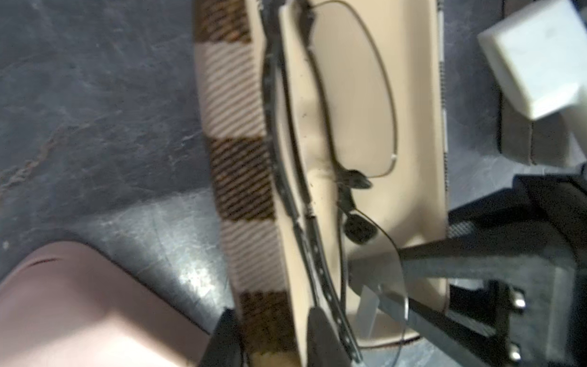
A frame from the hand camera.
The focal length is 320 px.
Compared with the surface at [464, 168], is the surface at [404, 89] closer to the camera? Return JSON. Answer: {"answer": true}
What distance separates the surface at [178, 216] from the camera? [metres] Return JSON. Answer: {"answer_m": 0.130}
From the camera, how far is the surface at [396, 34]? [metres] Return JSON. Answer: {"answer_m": 0.113}
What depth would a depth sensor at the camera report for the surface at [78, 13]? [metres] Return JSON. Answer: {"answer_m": 0.096}
